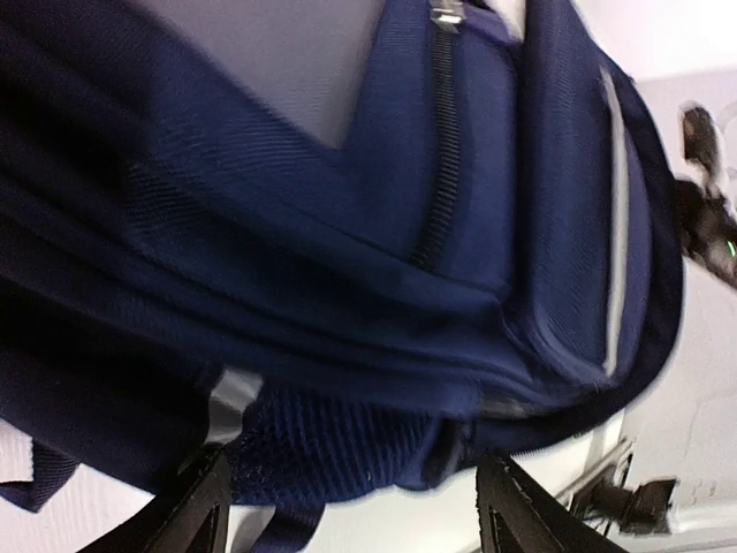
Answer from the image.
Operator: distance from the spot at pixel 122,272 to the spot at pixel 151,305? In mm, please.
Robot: 11 millimetres
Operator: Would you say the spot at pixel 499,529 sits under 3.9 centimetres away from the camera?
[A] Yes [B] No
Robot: B
